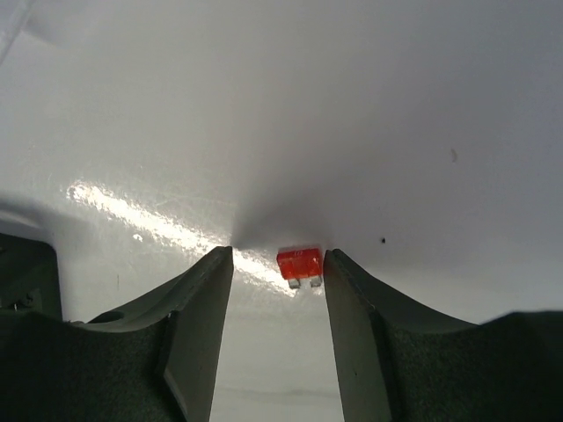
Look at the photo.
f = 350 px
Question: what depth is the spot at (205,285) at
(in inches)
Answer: Close to 3.9in.

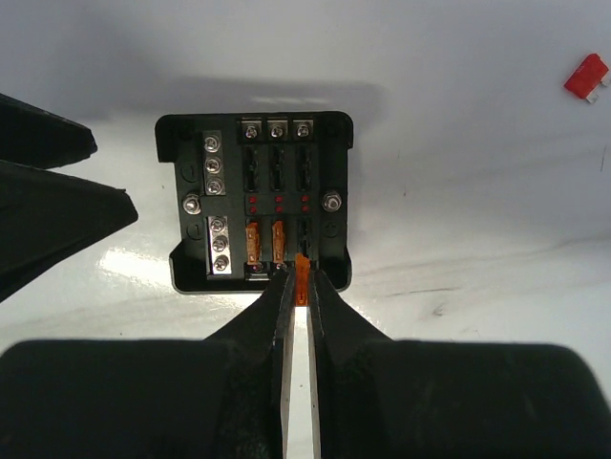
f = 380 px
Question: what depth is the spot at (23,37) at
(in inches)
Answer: Close to 7.2in.

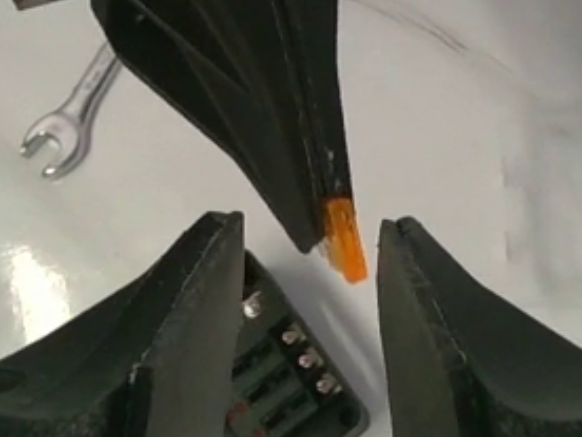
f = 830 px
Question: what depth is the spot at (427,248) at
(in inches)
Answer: Close to 4.9in.

